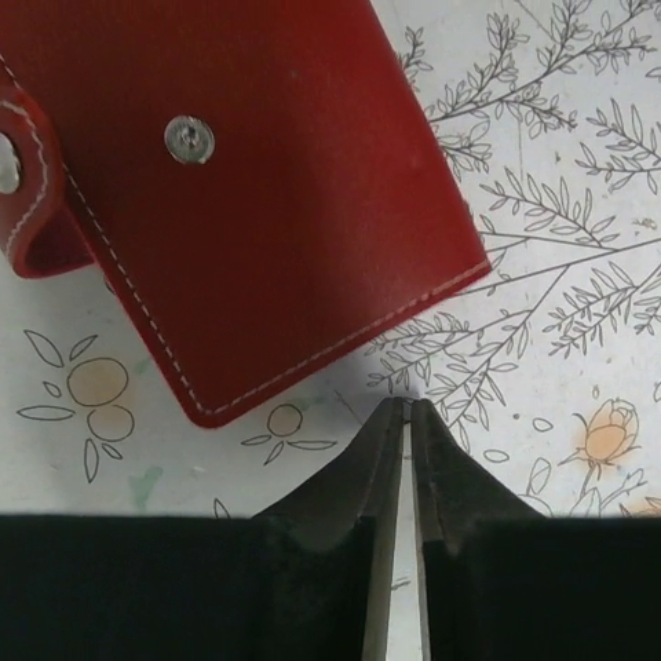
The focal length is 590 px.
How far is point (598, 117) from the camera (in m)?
0.16
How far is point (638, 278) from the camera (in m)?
0.17
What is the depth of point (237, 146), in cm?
10.8
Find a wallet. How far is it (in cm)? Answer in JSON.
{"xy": [196, 143], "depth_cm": 10.5}
